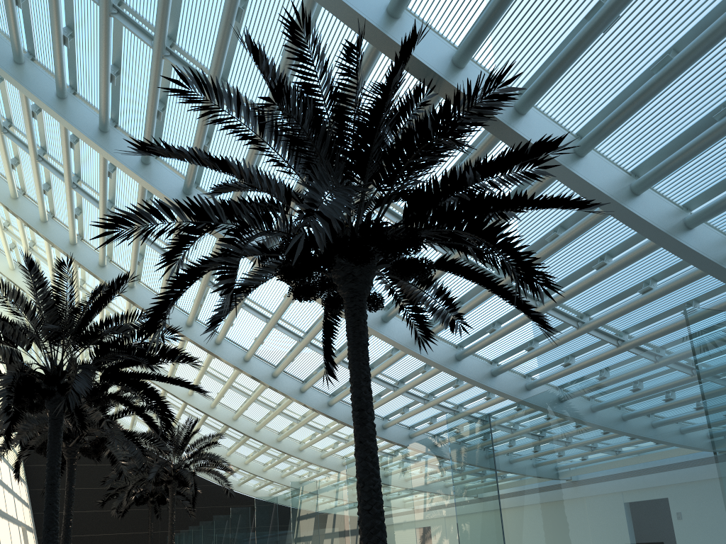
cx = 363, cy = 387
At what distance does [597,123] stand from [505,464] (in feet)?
15.7

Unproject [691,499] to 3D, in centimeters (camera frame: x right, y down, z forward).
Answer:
(221, 75, 416)

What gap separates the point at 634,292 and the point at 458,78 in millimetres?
5166

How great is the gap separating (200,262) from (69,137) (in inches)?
329

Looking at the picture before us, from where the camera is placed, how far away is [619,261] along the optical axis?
31.1 feet

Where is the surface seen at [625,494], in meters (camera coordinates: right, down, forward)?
(1.99, 0.81, 4.68)

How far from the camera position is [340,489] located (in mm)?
10268

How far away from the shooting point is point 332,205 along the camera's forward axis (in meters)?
5.05

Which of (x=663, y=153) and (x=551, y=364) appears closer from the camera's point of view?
(x=663, y=153)

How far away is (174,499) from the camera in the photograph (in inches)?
926

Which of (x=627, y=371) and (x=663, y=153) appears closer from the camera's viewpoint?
(x=627, y=371)

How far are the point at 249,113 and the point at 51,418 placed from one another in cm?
697

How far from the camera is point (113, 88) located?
37.5 ft

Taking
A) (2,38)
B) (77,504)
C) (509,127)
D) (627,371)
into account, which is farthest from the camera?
(77,504)

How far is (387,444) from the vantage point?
21235 millimetres

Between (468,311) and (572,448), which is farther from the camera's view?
(468,311)

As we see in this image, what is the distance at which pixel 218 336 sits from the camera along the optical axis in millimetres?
17594

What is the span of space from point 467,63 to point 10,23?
28.1 feet

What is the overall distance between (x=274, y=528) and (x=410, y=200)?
890 centimetres

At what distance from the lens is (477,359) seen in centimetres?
1404

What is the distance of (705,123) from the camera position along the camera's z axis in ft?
24.3

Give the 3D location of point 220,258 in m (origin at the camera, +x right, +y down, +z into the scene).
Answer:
(-1.18, -1.06, 5.12)

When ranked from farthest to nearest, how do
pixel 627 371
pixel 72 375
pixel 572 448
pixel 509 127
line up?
pixel 72 375 → pixel 509 127 → pixel 572 448 → pixel 627 371
